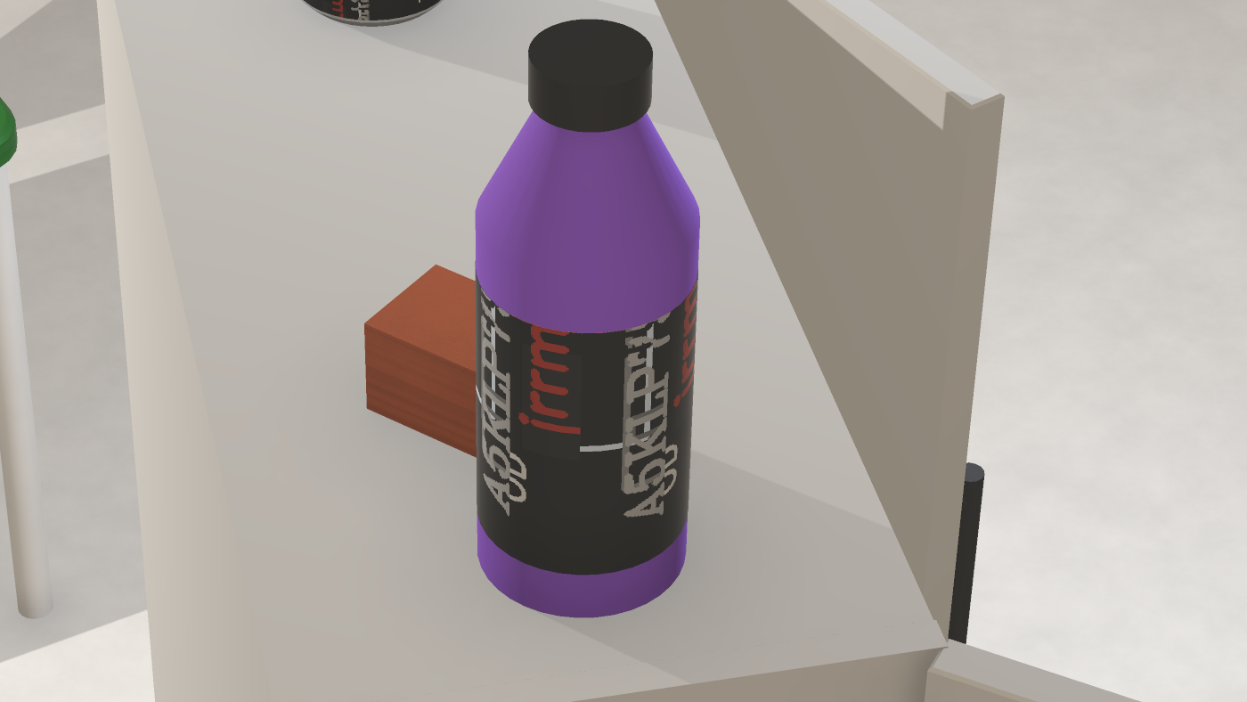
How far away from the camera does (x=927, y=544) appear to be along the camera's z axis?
1.223 m

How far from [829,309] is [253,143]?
0.236 meters

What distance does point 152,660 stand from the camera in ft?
4.696

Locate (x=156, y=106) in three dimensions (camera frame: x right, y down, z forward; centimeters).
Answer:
(-14.7, -7.7, 110.1)

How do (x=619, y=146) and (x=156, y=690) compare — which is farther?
(x=156, y=690)

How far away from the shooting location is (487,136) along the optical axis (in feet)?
3.581

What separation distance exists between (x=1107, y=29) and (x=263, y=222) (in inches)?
100.27

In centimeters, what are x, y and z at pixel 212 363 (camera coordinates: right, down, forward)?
(-11.7, 0.4, 99.8)

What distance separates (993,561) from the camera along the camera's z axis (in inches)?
112.99

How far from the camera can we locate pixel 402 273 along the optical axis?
1034mm

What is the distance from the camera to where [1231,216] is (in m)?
3.263

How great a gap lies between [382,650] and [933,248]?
1.048ft

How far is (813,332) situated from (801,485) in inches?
10.99

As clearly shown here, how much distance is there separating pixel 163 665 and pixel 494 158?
359 millimetres

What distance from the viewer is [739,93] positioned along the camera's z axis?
1.221 metres

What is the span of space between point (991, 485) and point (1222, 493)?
0.635 feet

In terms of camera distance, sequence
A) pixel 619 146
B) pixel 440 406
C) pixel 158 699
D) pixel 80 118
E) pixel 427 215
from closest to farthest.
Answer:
pixel 619 146 → pixel 440 406 → pixel 427 215 → pixel 158 699 → pixel 80 118

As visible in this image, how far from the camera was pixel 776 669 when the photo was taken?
2.959 feet

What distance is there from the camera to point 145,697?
2.722 m

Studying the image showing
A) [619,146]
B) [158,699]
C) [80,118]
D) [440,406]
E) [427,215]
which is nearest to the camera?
[619,146]

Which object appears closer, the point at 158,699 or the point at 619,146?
the point at 619,146

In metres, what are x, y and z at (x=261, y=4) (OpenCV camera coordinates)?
(-0.119, -0.113, 1.149)
